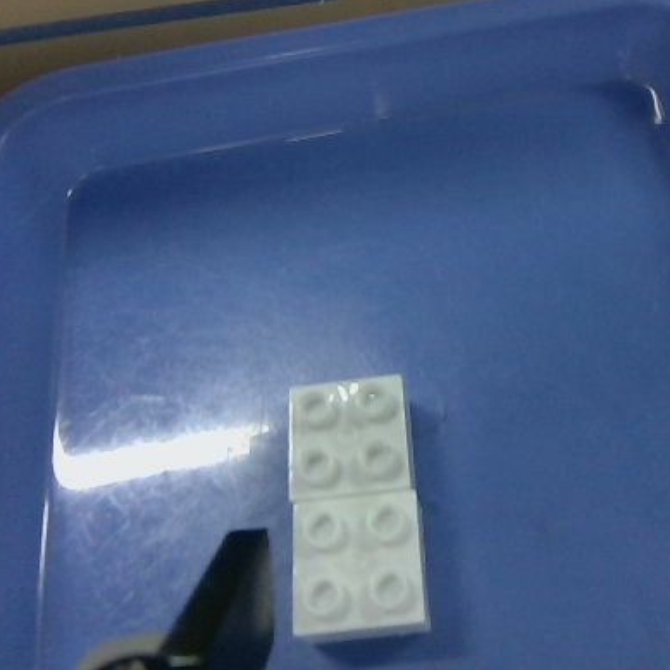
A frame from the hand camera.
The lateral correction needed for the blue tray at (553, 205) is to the right.
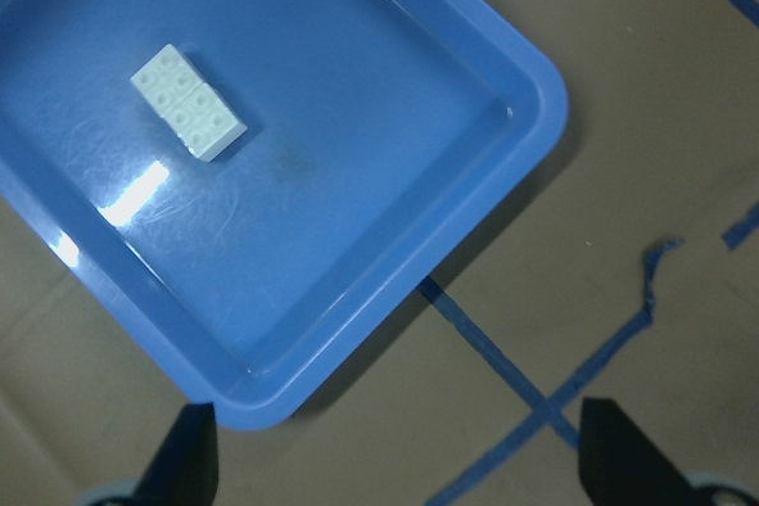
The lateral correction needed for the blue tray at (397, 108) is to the right.
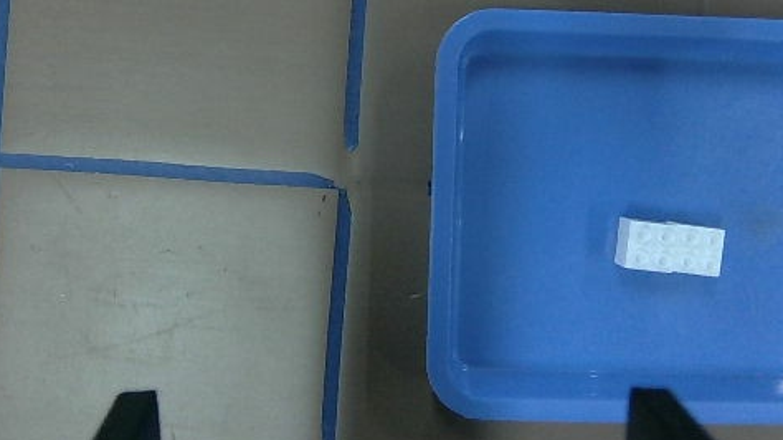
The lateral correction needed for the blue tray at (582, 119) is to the right.
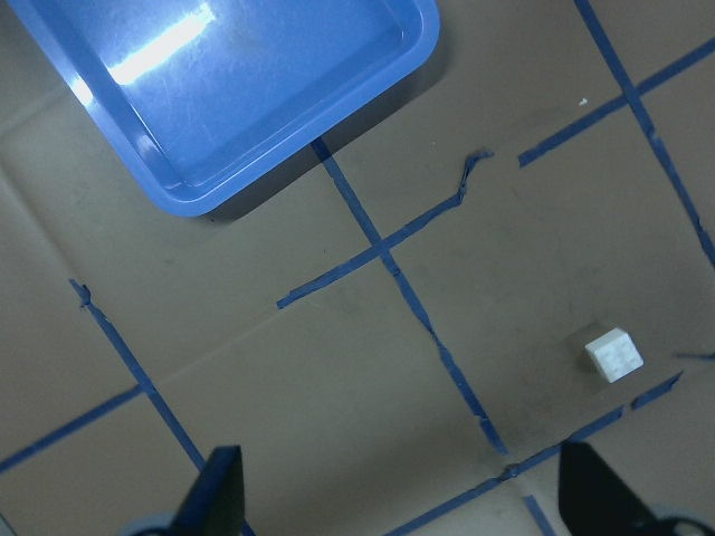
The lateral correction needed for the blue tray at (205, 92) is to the left.
